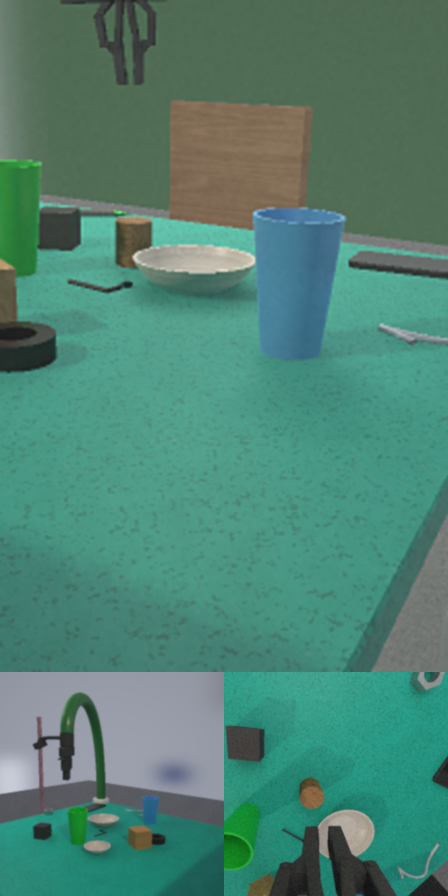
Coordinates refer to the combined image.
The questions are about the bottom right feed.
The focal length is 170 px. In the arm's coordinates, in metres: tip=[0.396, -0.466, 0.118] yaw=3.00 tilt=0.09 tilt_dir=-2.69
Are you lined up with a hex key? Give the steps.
Hex key: pixel (292, 835)
Spot straight below the gripper: (307, 774)
Offset right in the image ≈ -0.034 m
Offset up in the image ≈ -0.134 m
Image right, in the arm's axes = (cos(yaw), sin(yaw)) = (cos(3.00), sin(3.00)) = (-0.990, 0.141)
Image up, in the arm's axes = (-sin(yaw), cos(yaw)) = (-0.141, -0.990)
Move = offset right × image right + offset up × image up = -0.034 × (-0.990, 0.141) + (-0.134) × (-0.141, -0.990) = (0.053, 0.128) m
Goal = tip + move = (0.396, -0.466) + (0.053, 0.128) = (0.449, -0.338) m
Length of the move = √(0.053² + 0.128²) = 0.139 m
Lined up (within 0.02 m)? 0.139 ≥ 0.02, so no
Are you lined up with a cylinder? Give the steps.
Cylinder: pixel (311, 793)
Spot straight below the gripper: (307, 774)
Offset right in the image ≈ 0.003 m
Offset up in the image ≈ -0.020 m
Image right, in the arm's axes = (cos(yaw), sin(yaw)) = (cos(3.00), sin(3.00)) = (-0.990, 0.141)
Image up, in the arm's axes = (-sin(yaw), cos(yaw)) = (-0.141, -0.990)
Move = offset right × image right + offset up × image up = 0.003 × (-0.990, 0.141) + (-0.020) × (-0.141, -0.990) = (0.000, 0.020) m
Goal = tip + move = (0.396, -0.466) + (0.000, 0.020) = (0.396, -0.446) m
Length of the move = √(0.000² + 0.020²) = 0.02000 m
Lined up (within 0.02 m)? 0.02000 ≥ 0.02, so no
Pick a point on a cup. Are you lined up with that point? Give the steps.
Cup: pixel (231, 845)
Spot straight below the gripper: (307, 774)
Offset right in the image ≈ -0.135 m
Offset up in the image ≈ -0.099 m
Image right, in the arm's axes = (cos(yaw), sin(yaw)) = (cos(3.00), sin(3.00)) = (-0.990, 0.141)
Image up, in the arm's axes = (-sin(yaw), cos(yaw)) = (-0.141, -0.990)
Move = offset right × image right + offset up × image up = -0.135 × (-0.990, 0.141) + (-0.099) × (-0.141, -0.990) = (0.148, 0.079) m
Goal = tip + move = (0.396, -0.466) + (0.148, 0.079) = (0.544, -0.387) m
Length of the move = √(0.148² + 0.079²) = 0.168 m
Lined up (within 0.02 m)? 0.168 ≥ 0.02, so no
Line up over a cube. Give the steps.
Cube: pixel (245, 743)
Spot straight below the gripper: (307, 774)
Offset right in the image ≈ -0.090 m
Offset up in the image ≈ 0.061 m
Image right, in the arm's axes = (cos(yaw), sin(yaw)) = (cos(3.00), sin(3.00)) = (-0.990, 0.141)
Image up, in the arm's axes = (-sin(yaw), cos(yaw)) = (-0.141, -0.990)
Move = offset right × image right + offset up × image up = -0.090 × (-0.990, 0.141) + 0.061 × (-0.141, -0.990) = (0.080, -0.073) m
Goal = tip + move = (0.396, -0.466) + (0.080, -0.073) = (0.476, -0.539) m
Length of the move = √(0.080² + (-0.073)²) = 0.108 m
Lined up before the move (within 0.02 m)? 0.108 ≥ 0.02, so no
